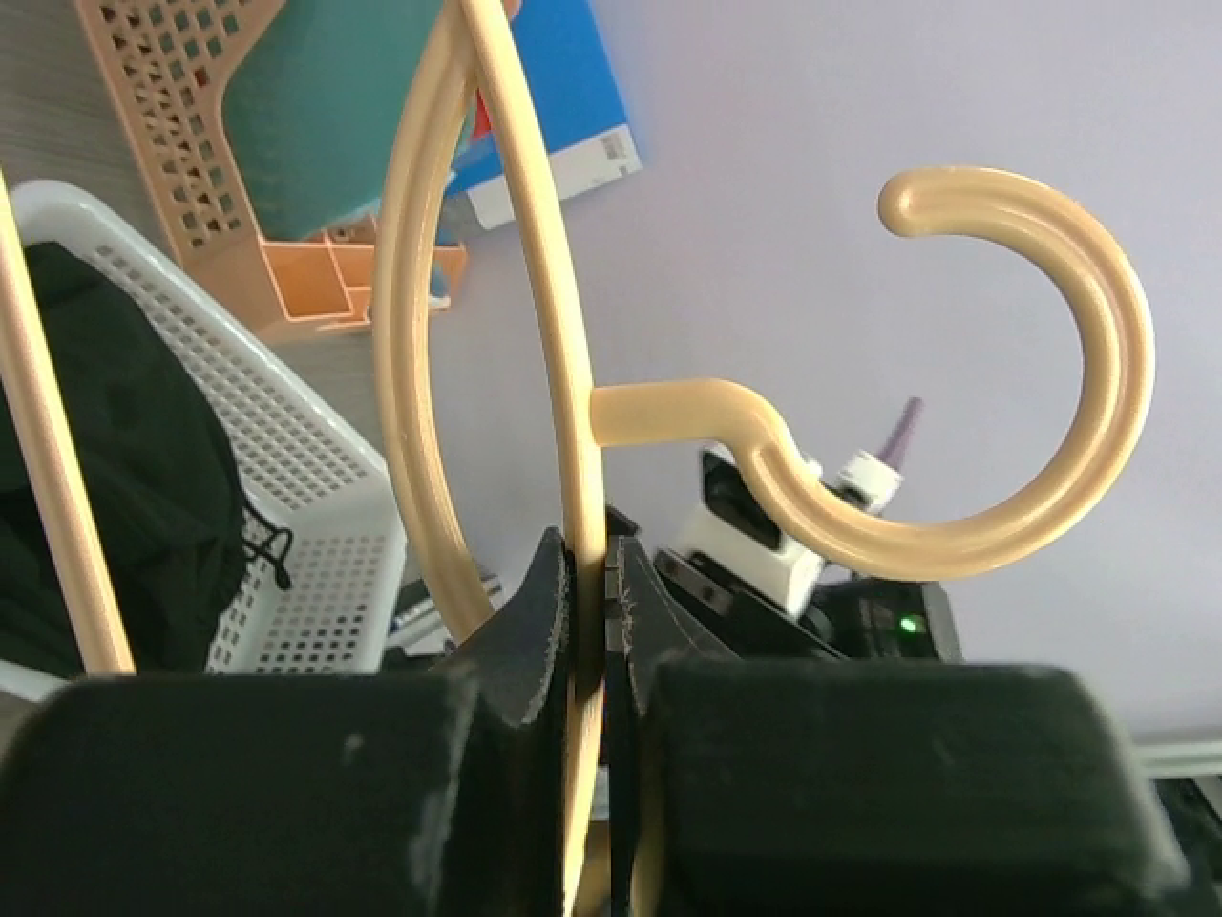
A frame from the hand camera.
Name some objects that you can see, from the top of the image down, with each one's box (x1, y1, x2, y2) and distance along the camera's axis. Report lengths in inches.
- teal plastic object: [221, 0, 441, 241], 21.7 in
- blue box: [441, 0, 642, 241], 30.7 in
- orange plastic basket: [76, 0, 376, 342], 22.3 in
- white plastic basket: [13, 181, 407, 672], 23.7 in
- black cloth: [0, 243, 246, 676], 15.1 in

